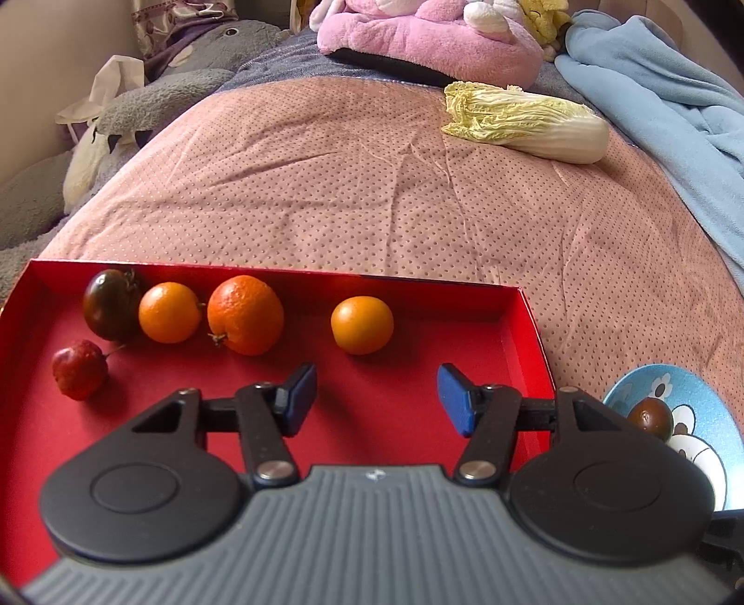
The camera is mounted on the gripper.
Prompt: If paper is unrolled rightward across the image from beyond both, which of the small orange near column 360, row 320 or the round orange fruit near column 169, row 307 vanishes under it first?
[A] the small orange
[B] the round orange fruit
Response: B

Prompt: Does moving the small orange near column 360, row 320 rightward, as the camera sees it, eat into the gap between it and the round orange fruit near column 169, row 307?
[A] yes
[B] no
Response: B

